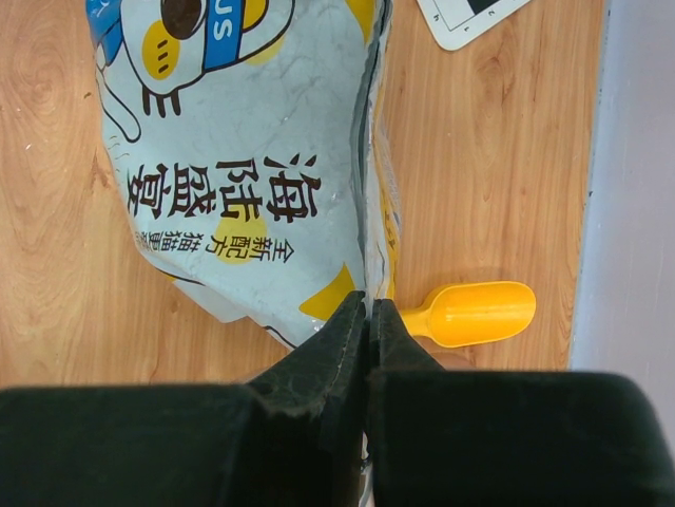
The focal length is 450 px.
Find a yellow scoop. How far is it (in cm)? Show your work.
Position in the image: (473, 314)
Opposite edges: (466, 284), (470, 344)
Size in the image = sqrt((470 - 466)^2 + (344 - 284)^2) = 60 px
Physical size ≈ 5.8 cm
Depth = focal length * physical size / size in the image = 450 * 5.8 / 60 = 43.5 cm
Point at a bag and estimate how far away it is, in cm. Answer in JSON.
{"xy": [239, 79], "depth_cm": 16.5}
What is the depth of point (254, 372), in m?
0.386
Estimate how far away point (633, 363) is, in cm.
50.2
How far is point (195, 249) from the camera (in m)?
0.179
